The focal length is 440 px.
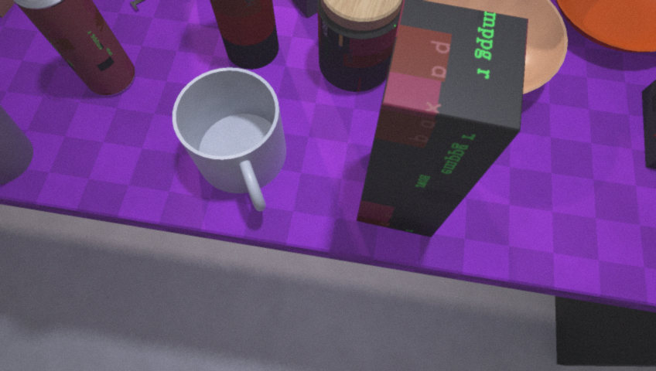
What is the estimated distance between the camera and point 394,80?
239 millimetres

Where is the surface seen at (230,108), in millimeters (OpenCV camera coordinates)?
(-100, -79, 454)

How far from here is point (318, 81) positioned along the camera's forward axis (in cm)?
48.7

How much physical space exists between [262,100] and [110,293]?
882 millimetres

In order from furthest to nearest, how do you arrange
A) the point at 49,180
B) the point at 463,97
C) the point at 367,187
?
1. the point at 49,180
2. the point at 367,187
3. the point at 463,97

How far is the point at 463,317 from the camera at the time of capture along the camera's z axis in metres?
1.07

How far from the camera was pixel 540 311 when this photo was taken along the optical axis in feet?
3.53

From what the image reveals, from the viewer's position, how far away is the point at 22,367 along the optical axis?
1.02 metres

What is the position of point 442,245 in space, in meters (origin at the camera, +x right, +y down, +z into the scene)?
(0.108, 0.057, 0.419)

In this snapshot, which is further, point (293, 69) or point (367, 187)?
point (293, 69)

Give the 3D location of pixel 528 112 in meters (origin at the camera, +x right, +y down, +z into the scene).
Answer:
(0.215, -0.078, 0.474)

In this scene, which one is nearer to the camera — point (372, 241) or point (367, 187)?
point (367, 187)

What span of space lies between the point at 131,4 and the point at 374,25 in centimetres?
31.1

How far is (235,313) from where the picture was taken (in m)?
1.07

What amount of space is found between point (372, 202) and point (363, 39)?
5.85 inches

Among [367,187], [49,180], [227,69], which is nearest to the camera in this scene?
[367,187]

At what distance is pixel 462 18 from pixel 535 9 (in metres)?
0.29

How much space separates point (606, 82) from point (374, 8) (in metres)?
0.29

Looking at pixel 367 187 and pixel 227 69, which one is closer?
pixel 367 187

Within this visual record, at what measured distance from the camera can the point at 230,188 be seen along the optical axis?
42.5 centimetres

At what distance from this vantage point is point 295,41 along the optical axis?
1.665ft

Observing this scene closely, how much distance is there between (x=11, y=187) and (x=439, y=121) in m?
0.43

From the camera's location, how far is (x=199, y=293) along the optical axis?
1088mm
